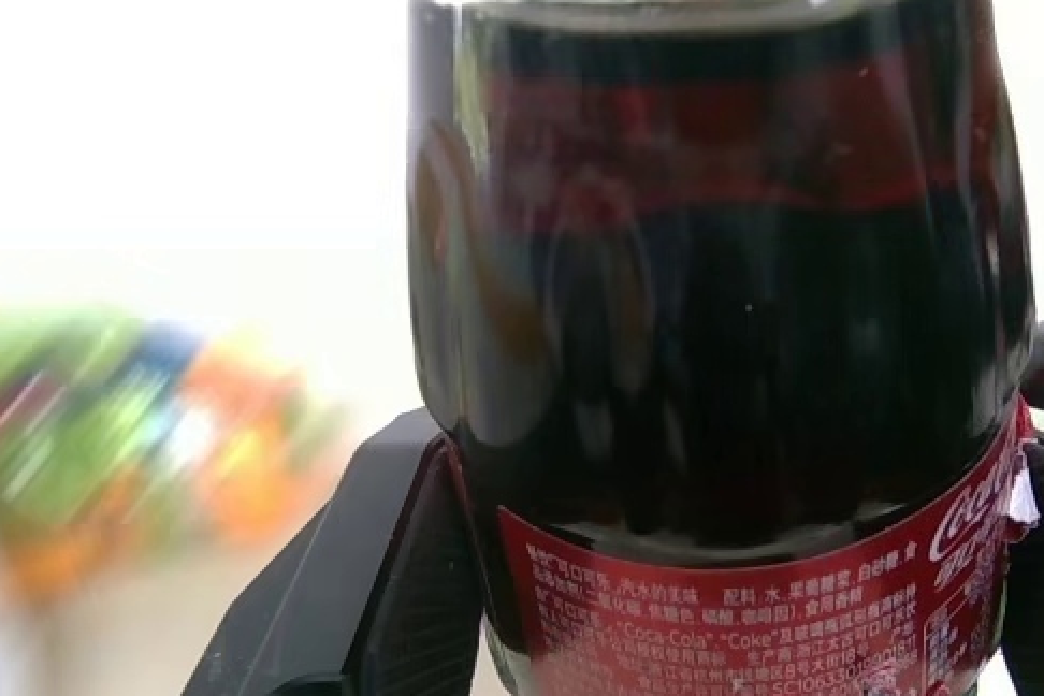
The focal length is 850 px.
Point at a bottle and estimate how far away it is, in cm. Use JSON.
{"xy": [791, 501], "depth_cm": 6.0}
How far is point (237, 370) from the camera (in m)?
0.413
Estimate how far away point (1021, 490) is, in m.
0.079
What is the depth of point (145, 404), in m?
0.370
